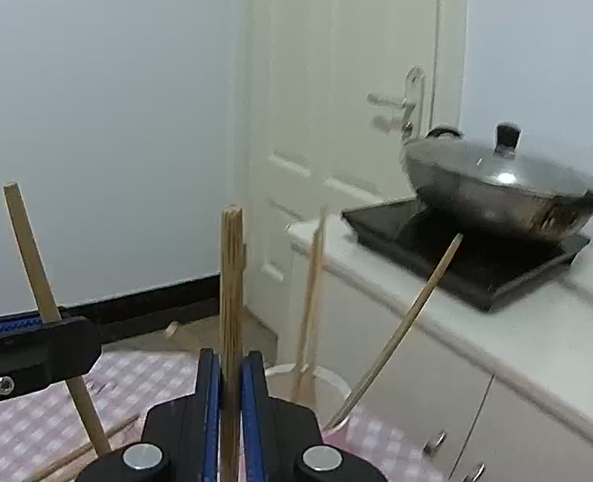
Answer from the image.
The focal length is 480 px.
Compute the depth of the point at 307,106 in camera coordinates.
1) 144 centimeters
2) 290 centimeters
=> 1) 144 centimeters
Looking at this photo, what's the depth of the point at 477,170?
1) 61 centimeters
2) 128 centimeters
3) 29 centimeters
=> 1) 61 centimeters
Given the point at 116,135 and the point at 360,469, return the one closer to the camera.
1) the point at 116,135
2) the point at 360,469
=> 2) the point at 360,469
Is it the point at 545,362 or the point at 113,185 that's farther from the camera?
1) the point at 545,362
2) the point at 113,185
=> 2) the point at 113,185
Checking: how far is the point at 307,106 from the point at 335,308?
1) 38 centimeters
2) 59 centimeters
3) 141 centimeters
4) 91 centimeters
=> 4) 91 centimeters
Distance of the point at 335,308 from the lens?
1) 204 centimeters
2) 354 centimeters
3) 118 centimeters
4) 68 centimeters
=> 4) 68 centimeters
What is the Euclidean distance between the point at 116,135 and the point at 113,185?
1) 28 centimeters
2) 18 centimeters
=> 2) 18 centimeters
